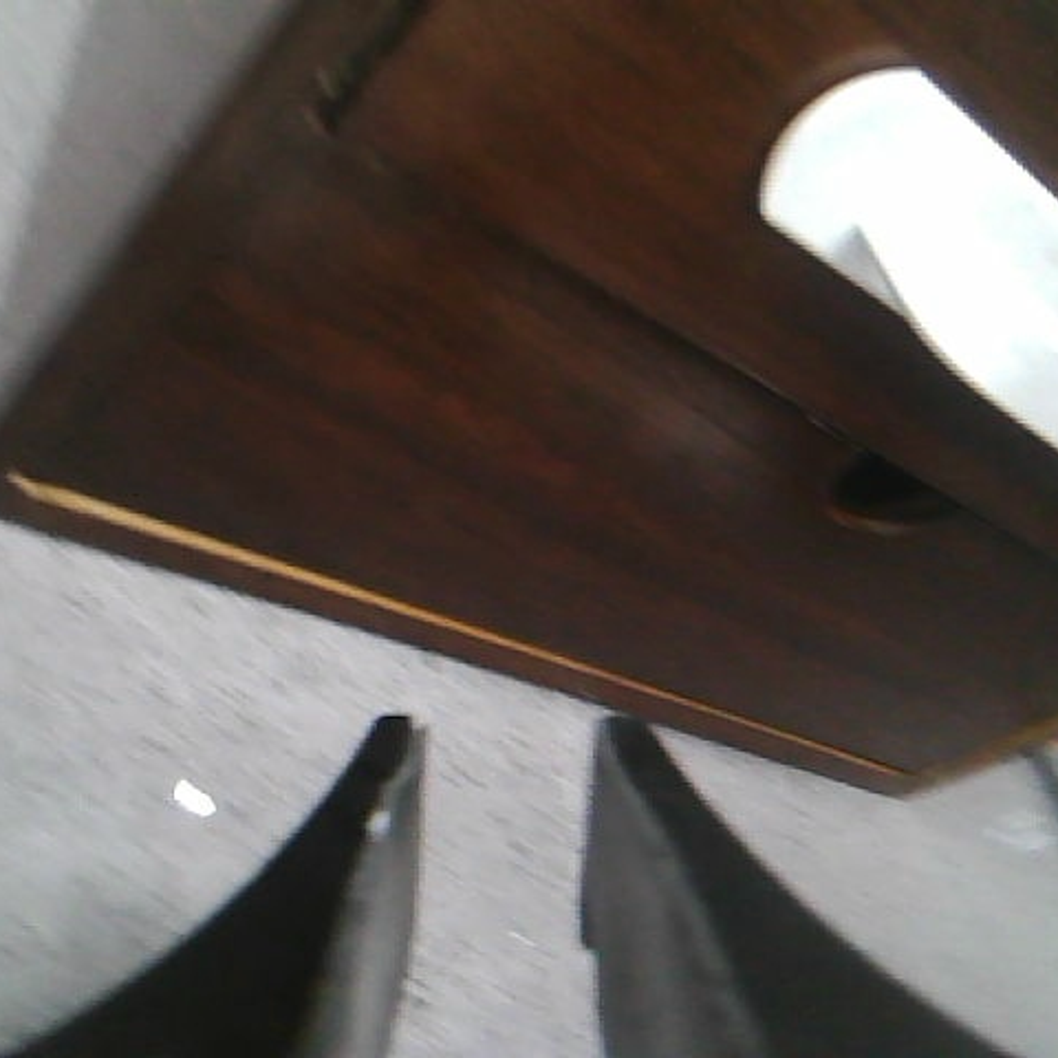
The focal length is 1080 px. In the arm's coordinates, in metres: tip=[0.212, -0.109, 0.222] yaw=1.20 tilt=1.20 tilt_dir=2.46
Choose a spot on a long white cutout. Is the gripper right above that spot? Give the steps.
Long white cutout: pixel (979, 289)
Spot straight below the gripper: (65, 1027)
Error right in the image ≈ 0.053 m
Error up in the image ≈ 0.084 m
Image right, in the arm's axes = (cos(yaw), sin(yaw)) = (cos(1.20), sin(1.20)) = (0.362, 0.932)
Image up, in the arm's axes = (-sin(yaw), cos(yaw)) = (-0.932, 0.362)
Move = error right · image right + error up · image up = 0.053 · (0.362, 0.932) + 0.084 · (-0.932, 0.362) = (-0.059, 0.080) m
New position = tip + move = (0.212, -0.109) + (-0.059, 0.080) = (0.153, -0.029) m
Distance to move = √((-0.059)² + 0.080²) = 0.099 m
Lined up (within 0.02 m)? 0.099 ≥ 0.02, so no
